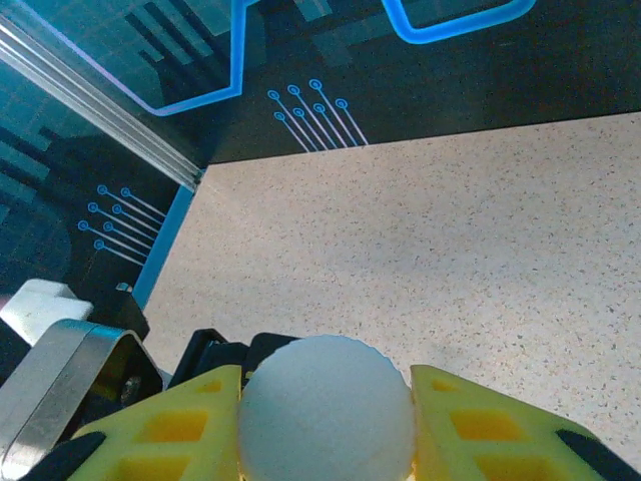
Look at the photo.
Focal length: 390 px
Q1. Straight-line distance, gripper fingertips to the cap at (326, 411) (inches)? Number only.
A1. 0.6

